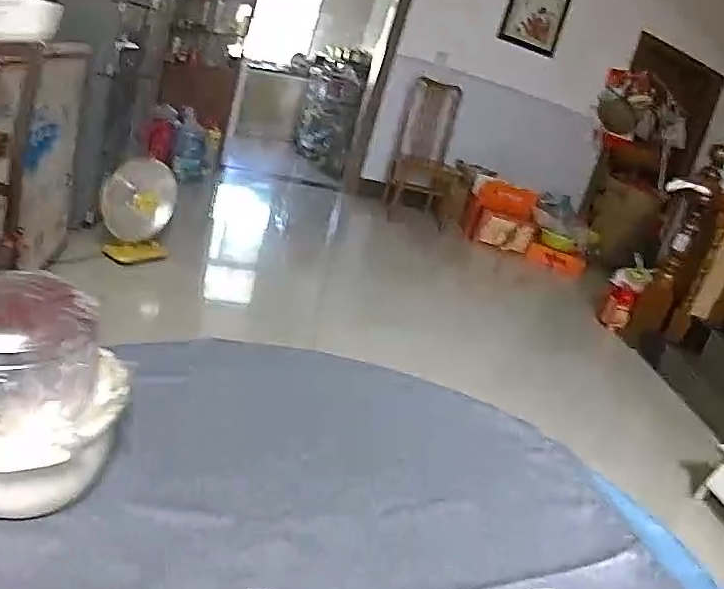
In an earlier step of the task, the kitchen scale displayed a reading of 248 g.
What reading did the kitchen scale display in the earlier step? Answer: 248 g
Is the spot at pixel (197, 275) nearer than 5 metres to the camera or not? Answer: yes
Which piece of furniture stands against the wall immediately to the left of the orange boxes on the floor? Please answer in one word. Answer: Chair
what depth is the round table near (297, 482) at
Answer in a sentence. Answer: The camera sees the round table near (297, 482) at a depth of 0.53 metres.
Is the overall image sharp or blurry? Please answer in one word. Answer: Blurry
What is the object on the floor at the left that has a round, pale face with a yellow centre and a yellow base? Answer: An electric fan
